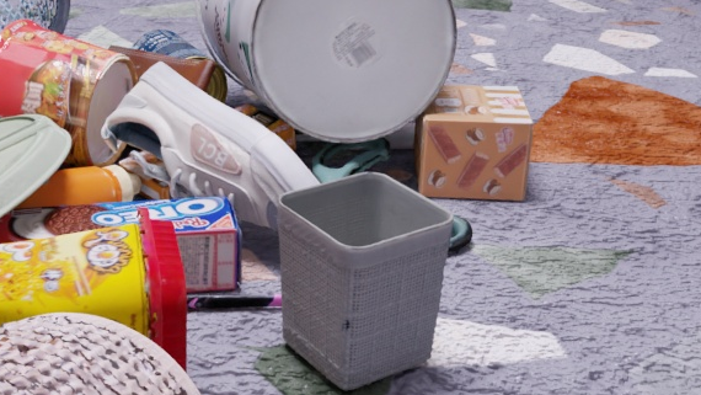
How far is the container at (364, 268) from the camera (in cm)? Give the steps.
Edge pixels: (363, 173), (363, 387)
Actual size ~ 14.4 cm
Size in pixels = 387 - 173 = 214 px
Focal length ~ 1130 px
Depth = focal length * actual size / size in pixels = 1130 * 14.4 / 214 = 76.0 cm
